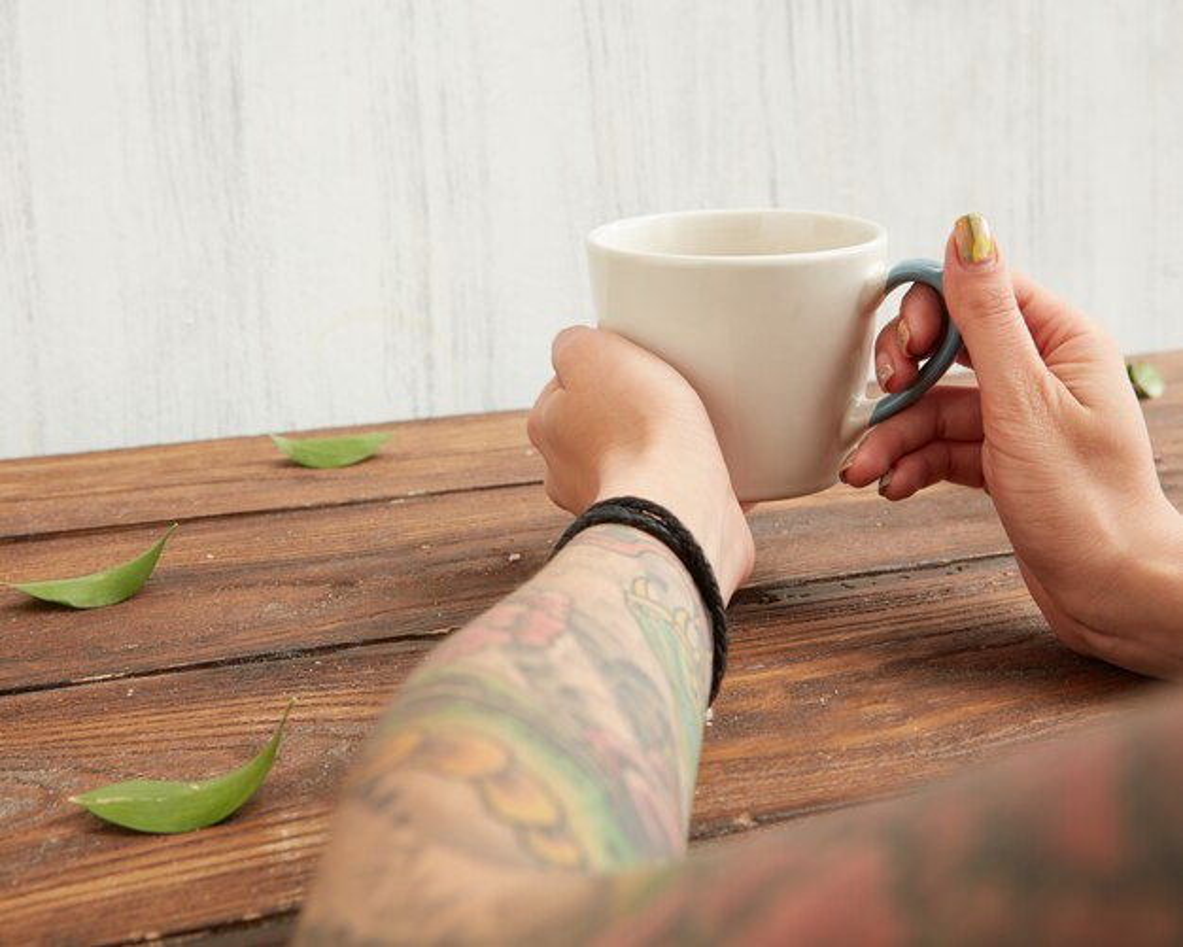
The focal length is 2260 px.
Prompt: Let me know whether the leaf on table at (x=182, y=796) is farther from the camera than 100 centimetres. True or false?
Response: false

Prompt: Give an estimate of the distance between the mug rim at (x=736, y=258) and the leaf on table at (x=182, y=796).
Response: The segment joining the mug rim at (x=736, y=258) and the leaf on table at (x=182, y=796) has a length of 22.3 centimetres.

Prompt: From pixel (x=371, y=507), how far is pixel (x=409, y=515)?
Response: Taking depth into account, pixel (x=371, y=507) and pixel (x=409, y=515) are 1.8 centimetres apart.

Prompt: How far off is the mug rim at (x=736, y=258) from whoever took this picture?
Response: Seen from the camera, the mug rim at (x=736, y=258) lies at a depth of 66.2 centimetres.

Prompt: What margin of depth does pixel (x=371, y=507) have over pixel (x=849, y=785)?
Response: With pixel (x=849, y=785) set to zero depth, pixel (x=371, y=507) sits at 22.1 centimetres.

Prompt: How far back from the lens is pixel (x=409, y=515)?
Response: From the viewpoint of this photo, pixel (x=409, y=515) is 80.2 centimetres away.

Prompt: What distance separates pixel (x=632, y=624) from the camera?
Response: Seen from the camera, pixel (x=632, y=624) lies at a depth of 55.8 centimetres.

